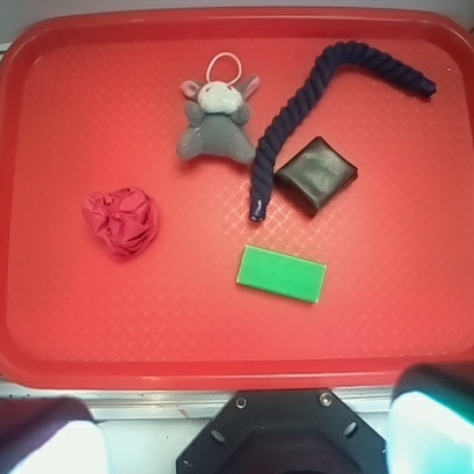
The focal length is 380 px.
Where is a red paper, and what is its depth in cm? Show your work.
Location: (123, 221)
Edge pixels: (114, 191), (131, 256)
Size in pixels = sqrt((131 - 114)^2 + (256 - 191)^2) = 67 px
True size: about 4.7 cm
Distance from the camera = focal length * true size / size in pixels = 380 * 4.7 / 67 = 26.7 cm
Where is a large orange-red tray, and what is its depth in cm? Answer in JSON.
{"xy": [28, 329], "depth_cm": 27.5}
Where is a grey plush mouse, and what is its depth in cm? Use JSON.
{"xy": [216, 119], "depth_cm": 26.5}
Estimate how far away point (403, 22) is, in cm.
30.8
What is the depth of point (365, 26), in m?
0.310
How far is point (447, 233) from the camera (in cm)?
29.3
